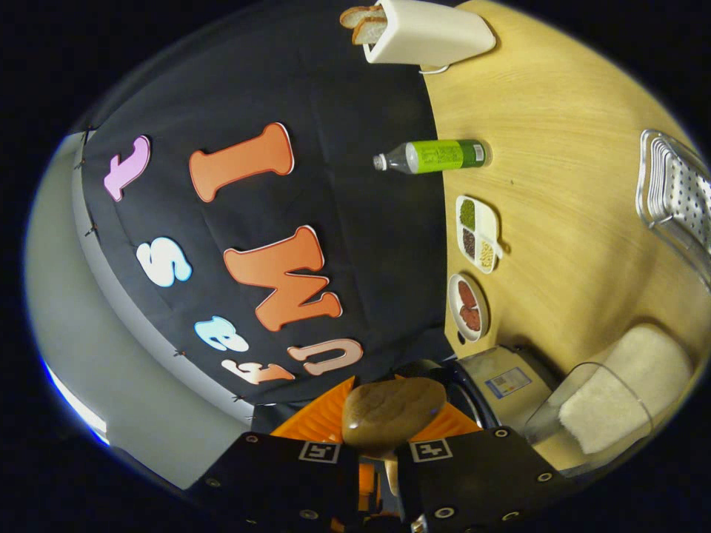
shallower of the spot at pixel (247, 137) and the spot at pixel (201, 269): the spot at pixel (247, 137)
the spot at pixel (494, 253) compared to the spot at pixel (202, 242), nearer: the spot at pixel (494, 253)
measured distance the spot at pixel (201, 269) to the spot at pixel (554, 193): 91.0 cm
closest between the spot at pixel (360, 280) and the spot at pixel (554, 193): the spot at pixel (554, 193)
